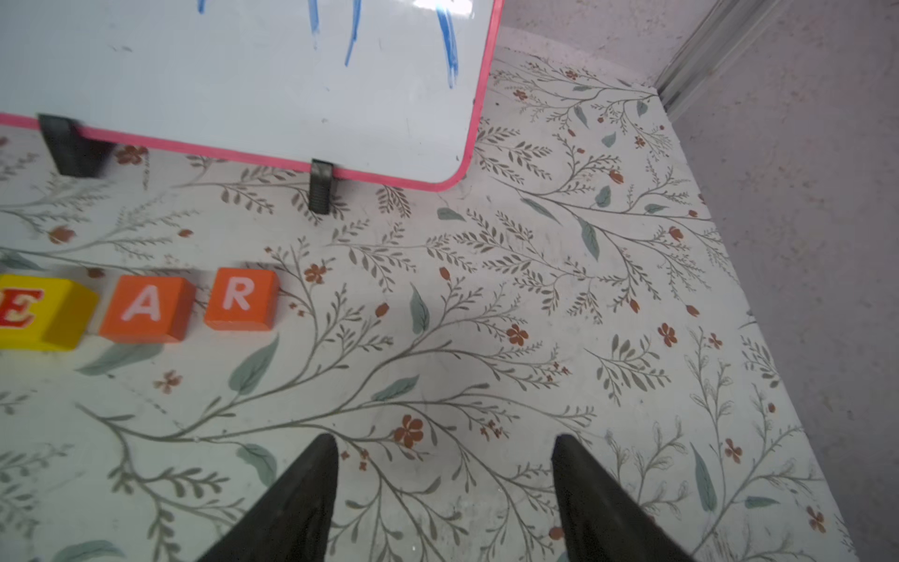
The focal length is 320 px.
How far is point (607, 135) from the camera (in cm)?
34.2
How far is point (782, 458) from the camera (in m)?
0.223
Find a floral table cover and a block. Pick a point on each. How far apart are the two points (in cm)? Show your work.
Floral table cover: at (516, 309), depth ≈ 22.4 cm
Block: at (148, 314), depth ≈ 15.7 cm
Difference across the image ≈ 20.0 cm
Depth difference = 22.4 − 15.7 = 6.7 cm
Distance = √(difference across the image² + depth difference²) = √(20.0² + 6.7²) = 21.1 cm
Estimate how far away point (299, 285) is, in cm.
19.7
